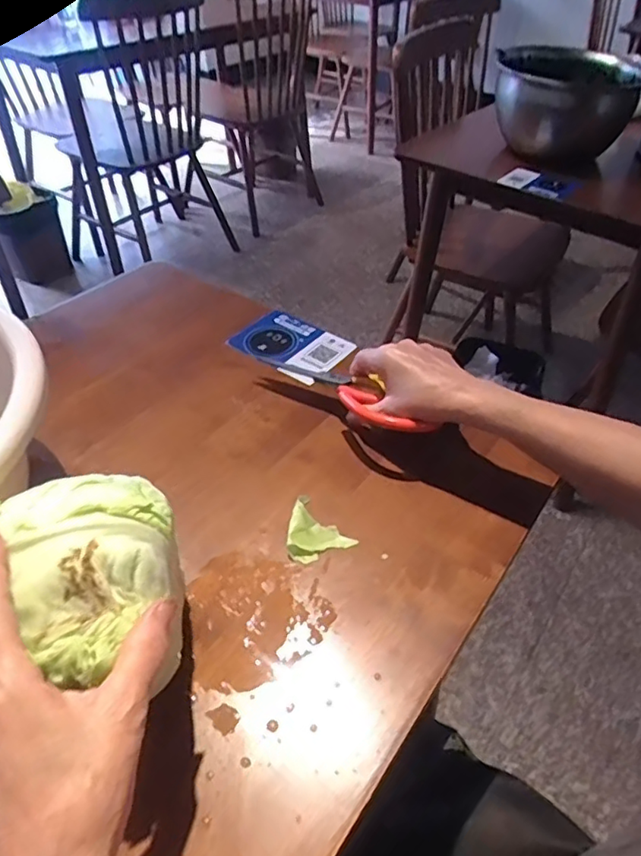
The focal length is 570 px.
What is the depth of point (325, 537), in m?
0.453
